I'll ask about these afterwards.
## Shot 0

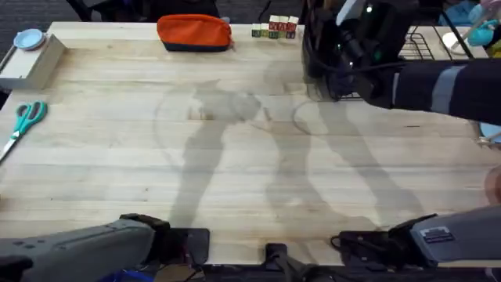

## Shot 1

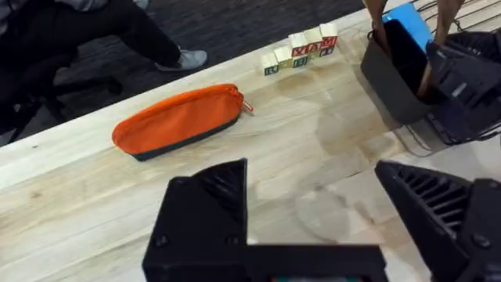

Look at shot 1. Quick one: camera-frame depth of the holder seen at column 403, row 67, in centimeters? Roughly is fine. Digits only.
45
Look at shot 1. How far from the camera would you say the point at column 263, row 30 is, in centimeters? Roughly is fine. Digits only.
166
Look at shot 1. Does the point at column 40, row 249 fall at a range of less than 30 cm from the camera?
No.
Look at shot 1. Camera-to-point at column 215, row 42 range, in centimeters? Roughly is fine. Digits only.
165
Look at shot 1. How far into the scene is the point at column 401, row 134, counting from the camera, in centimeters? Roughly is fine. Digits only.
53
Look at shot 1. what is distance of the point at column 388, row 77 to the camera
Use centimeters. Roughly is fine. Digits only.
46
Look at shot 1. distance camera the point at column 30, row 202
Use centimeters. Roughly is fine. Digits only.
53
